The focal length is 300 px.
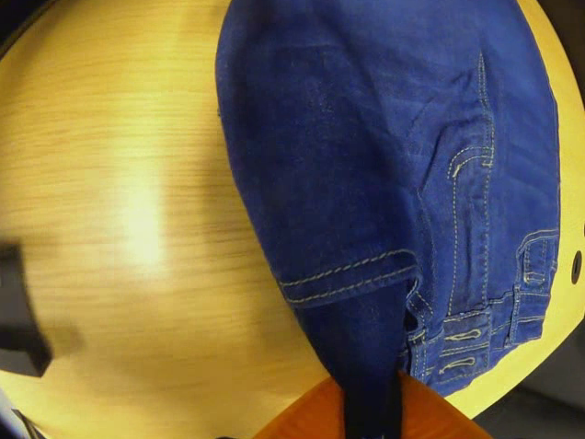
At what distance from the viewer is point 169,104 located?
0.371 feet

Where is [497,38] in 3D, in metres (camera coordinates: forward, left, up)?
(0.190, -0.184, 0.220)

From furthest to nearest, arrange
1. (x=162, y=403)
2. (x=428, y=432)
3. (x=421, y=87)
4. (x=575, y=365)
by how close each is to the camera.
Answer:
(x=575, y=365)
(x=421, y=87)
(x=162, y=403)
(x=428, y=432)

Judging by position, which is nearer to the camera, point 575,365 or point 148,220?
point 148,220

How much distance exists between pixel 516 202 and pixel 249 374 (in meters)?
0.231

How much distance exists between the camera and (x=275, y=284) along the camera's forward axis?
0.428ft

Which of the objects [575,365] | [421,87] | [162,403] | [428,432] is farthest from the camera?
[575,365]

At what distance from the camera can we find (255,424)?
4.88 inches

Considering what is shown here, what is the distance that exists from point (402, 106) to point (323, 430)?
0.172 m

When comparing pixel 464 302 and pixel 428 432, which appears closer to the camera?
pixel 428 432

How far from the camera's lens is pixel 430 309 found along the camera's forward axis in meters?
0.143

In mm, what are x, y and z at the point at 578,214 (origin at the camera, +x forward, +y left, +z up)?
(288, -421, 21)

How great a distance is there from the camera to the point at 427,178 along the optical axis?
0.145 m

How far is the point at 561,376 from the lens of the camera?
0.349 metres

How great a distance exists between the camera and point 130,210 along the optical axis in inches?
4.30

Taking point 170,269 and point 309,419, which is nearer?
point 309,419

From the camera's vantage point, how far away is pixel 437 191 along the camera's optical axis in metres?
0.148

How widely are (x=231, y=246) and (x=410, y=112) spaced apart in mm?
121

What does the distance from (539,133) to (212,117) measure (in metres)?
0.292

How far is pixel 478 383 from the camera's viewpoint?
0.193 metres

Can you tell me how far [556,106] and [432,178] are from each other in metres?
0.290

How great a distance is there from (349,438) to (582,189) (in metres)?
0.525

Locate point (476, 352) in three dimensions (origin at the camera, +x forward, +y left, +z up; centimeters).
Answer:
(16.2, -12.9, -11.0)
